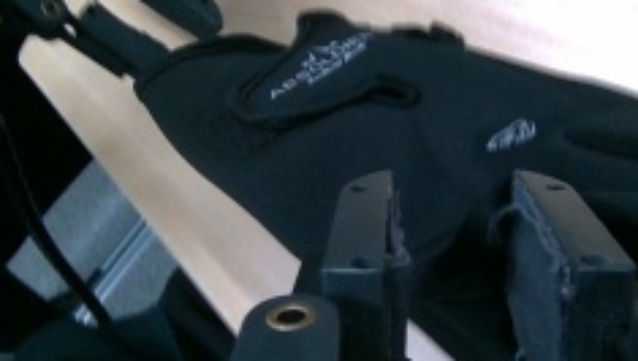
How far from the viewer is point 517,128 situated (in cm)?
16.7

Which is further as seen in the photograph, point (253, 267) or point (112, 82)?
point (112, 82)

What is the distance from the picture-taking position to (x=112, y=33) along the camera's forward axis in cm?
21.6

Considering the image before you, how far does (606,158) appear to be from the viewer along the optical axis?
0.149 metres

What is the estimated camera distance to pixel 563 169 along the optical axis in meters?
0.153

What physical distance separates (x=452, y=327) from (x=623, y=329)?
10.1 cm

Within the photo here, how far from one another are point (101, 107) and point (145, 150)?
0.255 feet

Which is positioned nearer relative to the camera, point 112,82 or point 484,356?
point 484,356

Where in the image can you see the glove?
(587, 180)

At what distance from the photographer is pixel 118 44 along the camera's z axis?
0.217 meters

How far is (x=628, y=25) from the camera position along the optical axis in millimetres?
187

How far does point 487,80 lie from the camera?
0.182 m

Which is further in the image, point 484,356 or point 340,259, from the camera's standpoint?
point 484,356

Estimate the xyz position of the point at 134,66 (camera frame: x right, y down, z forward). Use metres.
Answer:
(-0.064, -0.040, 0.220)

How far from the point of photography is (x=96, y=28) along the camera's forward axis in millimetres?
213

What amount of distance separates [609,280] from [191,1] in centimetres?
20.2

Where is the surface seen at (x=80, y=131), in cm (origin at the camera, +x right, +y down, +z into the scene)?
(-14.9, -3.1, 39.9)
